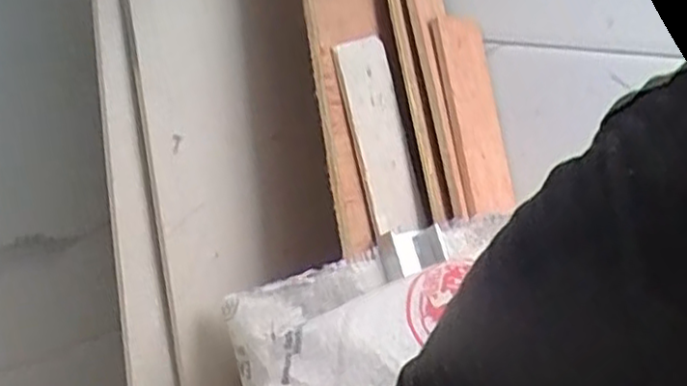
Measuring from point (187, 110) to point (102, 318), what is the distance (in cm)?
24.4

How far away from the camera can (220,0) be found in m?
0.507

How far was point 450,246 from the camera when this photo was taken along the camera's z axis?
57.2 centimetres

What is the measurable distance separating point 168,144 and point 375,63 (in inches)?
7.35

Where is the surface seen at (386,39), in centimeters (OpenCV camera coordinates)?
(3.5, -12.7, 60.5)

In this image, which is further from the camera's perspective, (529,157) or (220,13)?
(529,157)

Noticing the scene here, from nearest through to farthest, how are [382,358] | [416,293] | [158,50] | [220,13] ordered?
[382,358]
[416,293]
[158,50]
[220,13]

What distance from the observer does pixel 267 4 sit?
0.597 m

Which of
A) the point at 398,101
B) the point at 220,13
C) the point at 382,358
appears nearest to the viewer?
the point at 382,358

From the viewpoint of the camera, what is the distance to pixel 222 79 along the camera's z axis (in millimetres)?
528

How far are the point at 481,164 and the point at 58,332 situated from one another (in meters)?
0.378

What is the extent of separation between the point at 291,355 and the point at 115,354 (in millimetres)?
331

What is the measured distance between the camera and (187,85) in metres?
0.492

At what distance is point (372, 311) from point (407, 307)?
0.062ft

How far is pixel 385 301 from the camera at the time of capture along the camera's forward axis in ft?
1.327

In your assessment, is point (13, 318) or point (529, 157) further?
point (529, 157)

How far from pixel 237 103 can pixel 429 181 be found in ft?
0.546

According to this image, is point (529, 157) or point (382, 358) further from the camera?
point (529, 157)

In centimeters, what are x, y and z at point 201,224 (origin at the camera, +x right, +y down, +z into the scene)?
(-9.7, 2.1, 50.2)

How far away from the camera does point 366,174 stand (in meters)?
0.534

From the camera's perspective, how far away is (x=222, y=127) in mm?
534

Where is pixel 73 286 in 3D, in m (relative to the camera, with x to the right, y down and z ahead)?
(-0.223, 0.077, 0.607)

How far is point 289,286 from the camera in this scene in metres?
0.500
